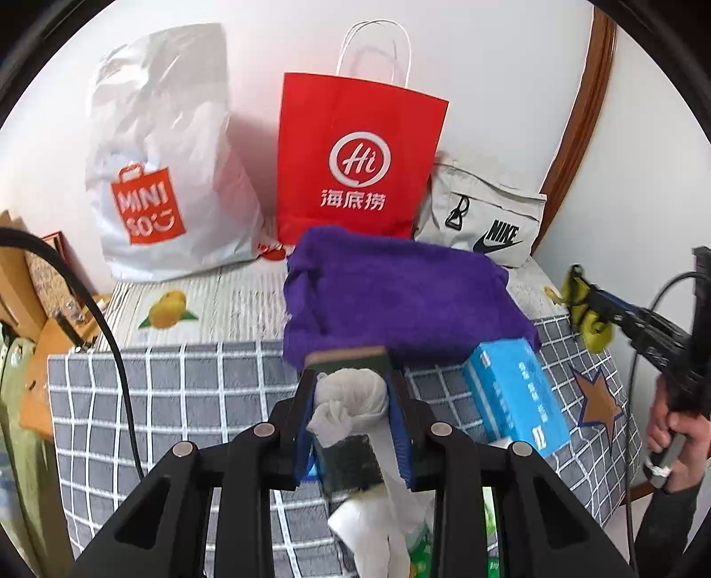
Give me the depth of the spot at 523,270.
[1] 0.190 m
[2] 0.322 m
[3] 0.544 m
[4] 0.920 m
3
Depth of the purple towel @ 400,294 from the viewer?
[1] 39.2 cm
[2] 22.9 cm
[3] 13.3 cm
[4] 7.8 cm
1
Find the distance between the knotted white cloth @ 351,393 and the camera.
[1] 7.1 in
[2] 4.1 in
2
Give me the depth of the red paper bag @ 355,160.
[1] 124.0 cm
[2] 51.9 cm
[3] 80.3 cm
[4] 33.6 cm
4
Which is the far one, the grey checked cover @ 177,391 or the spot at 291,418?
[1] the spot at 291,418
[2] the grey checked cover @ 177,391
2
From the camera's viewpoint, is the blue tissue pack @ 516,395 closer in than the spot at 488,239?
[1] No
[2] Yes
2
